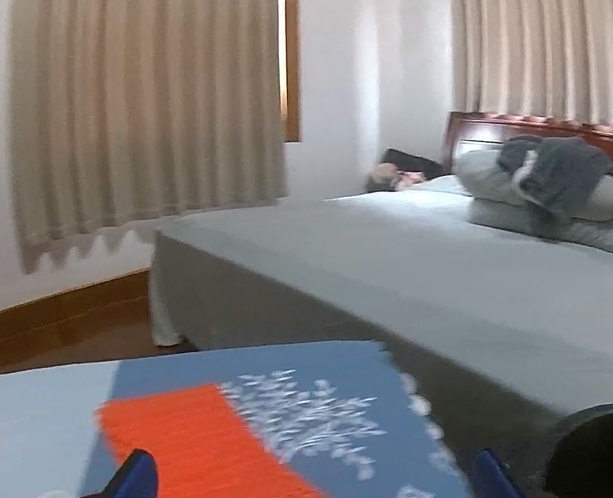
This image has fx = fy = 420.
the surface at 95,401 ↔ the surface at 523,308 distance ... 73.0 cm
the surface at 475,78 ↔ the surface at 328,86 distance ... 98.5 cm
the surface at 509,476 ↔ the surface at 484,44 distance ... 290.6 cm
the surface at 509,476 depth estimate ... 8.3 cm
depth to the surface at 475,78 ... 246.6 cm
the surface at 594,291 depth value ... 81.8 cm
